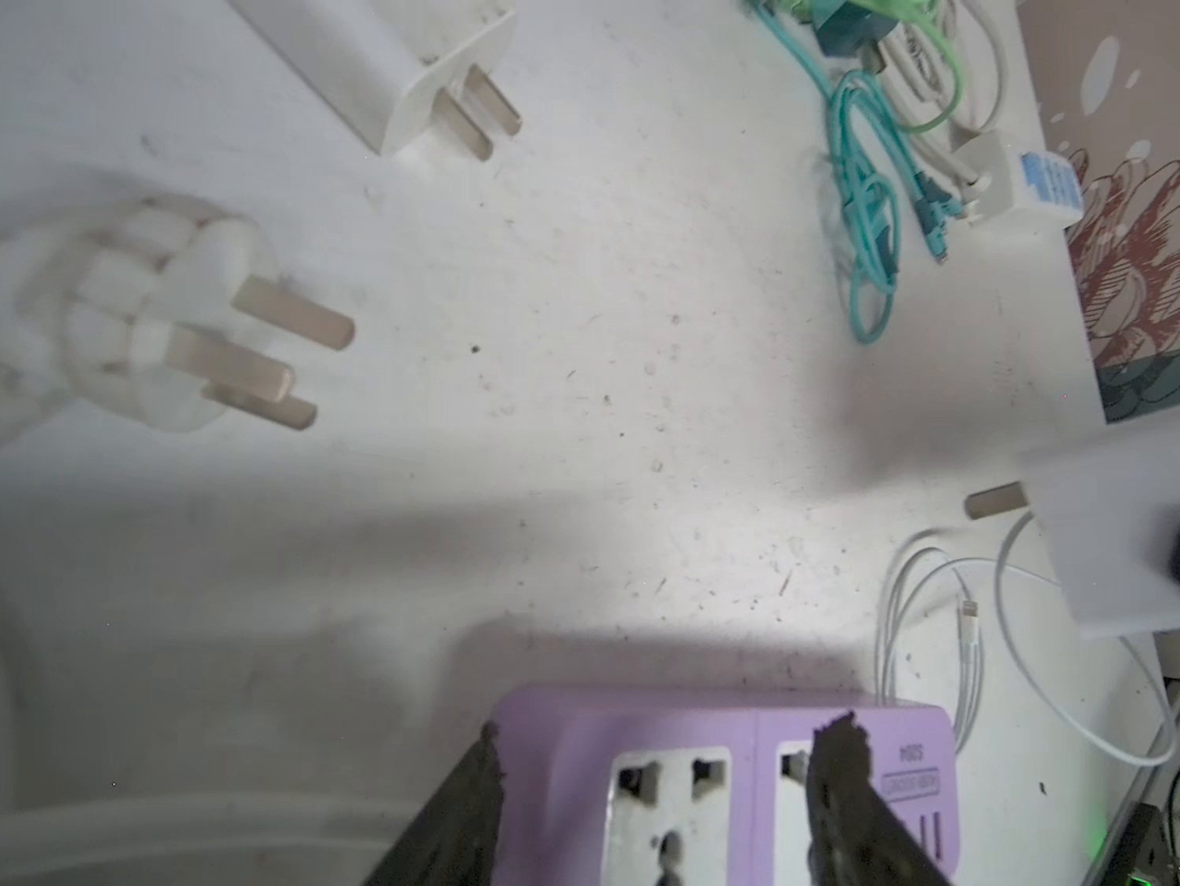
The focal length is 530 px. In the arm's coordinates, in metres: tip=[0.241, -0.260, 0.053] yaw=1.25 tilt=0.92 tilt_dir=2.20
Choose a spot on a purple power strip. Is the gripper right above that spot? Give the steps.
Purple power strip: at (577, 873)
Spot straight below the gripper: (601, 747)
Gap right in the image ≈ -0.005 m
Gap up in the image ≈ -0.020 m
Image right, in the arm's axes = (cos(yaw), sin(yaw)) = (cos(1.25), sin(1.25)) = (0.315, 0.949)
Image up, in the arm's axes = (-sin(yaw), cos(yaw)) = (-0.949, 0.315)
Move = gap right × image right + gap up × image up = -0.005 × (0.315, 0.949) + (-0.020) × (-0.949, 0.315) = (0.017, -0.011) m
New position = tip + move = (0.241, -0.260) + (0.017, -0.011) = (0.258, -0.271) m
Distance to move = √(0.017² + (-0.011)²) = 0.02025 m
Lined up (within 0.02 m)? 0.02025 ≥ 0.02, so no
